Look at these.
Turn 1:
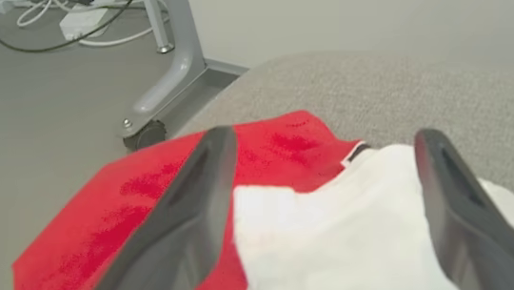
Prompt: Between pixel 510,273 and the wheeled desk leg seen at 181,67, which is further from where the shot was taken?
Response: wheeled desk leg seen at 181,67

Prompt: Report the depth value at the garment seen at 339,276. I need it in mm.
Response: 123

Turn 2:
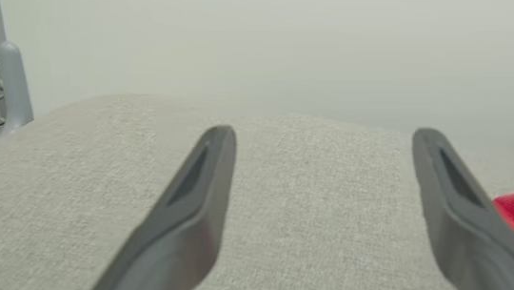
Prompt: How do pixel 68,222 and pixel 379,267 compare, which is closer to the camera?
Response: pixel 379,267

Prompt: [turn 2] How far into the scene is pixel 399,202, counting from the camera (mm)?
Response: 313

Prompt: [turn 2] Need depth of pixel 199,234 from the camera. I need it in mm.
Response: 85

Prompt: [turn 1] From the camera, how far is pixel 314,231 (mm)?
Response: 136

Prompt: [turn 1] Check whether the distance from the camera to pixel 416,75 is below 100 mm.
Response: no

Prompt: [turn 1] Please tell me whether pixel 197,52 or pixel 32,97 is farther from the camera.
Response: pixel 32,97

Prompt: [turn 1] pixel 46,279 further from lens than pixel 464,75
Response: no

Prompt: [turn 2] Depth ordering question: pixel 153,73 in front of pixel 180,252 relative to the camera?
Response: no

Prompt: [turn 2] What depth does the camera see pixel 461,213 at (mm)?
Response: 76

